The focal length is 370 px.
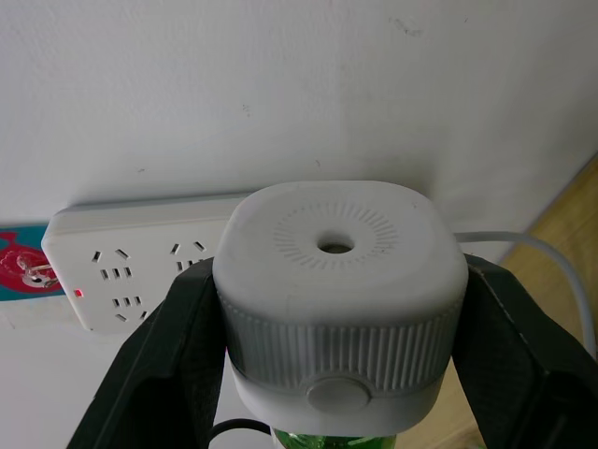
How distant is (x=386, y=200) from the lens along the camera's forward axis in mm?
98

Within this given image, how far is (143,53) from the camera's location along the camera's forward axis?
0.15 meters

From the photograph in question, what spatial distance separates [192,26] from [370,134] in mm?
105

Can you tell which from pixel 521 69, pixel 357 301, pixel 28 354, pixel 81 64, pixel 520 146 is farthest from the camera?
pixel 28 354

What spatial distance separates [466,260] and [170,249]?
0.550 feet

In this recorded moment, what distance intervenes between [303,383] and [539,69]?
206mm

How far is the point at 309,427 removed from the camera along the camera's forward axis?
0.259ft

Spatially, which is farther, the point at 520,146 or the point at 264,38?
the point at 520,146

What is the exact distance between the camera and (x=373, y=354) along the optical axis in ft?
0.23

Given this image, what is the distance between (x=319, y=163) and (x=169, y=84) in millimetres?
91

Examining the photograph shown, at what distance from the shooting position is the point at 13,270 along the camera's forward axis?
229 millimetres

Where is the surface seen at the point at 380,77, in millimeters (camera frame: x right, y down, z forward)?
(40, -73, 179)

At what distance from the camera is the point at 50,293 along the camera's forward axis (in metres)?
0.25

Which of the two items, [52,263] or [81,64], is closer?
[81,64]

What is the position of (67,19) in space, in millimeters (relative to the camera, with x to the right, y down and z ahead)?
(-91, -81, 140)

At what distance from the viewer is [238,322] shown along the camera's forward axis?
2.86 inches

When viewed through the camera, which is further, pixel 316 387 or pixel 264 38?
pixel 264 38

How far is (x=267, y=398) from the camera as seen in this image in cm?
7.8

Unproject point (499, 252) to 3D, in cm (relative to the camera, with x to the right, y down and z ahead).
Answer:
(17.8, 2.4, 32.0)

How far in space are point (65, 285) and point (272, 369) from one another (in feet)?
0.63

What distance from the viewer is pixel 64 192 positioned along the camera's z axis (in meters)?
0.20

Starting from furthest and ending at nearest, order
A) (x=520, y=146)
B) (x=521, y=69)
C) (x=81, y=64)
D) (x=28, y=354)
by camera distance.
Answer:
(x=28, y=354) → (x=520, y=146) → (x=521, y=69) → (x=81, y=64)

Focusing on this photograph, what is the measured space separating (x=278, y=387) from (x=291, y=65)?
0.14 m
